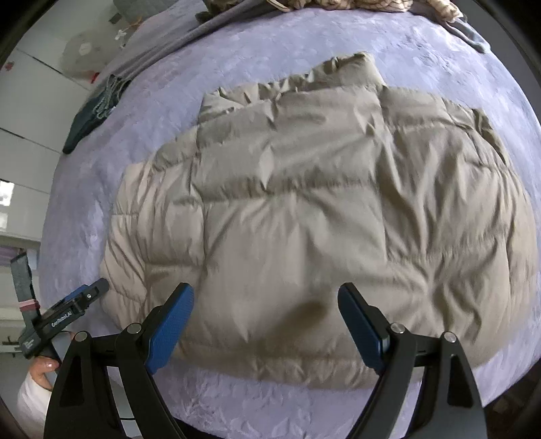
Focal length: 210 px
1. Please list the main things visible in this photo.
Puffer jacket, grey sheet, gripper fingers, part of a hand, black handheld device
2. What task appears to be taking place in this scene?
A jacket laid out on a sheet-covered surface appears to be being folded or arranged with grippers.
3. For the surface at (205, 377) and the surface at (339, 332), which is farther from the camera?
the surface at (205, 377)
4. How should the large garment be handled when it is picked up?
Grip the fabric gently, avoiding snags
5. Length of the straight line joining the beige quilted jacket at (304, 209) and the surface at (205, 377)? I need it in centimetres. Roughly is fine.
21 centimetres
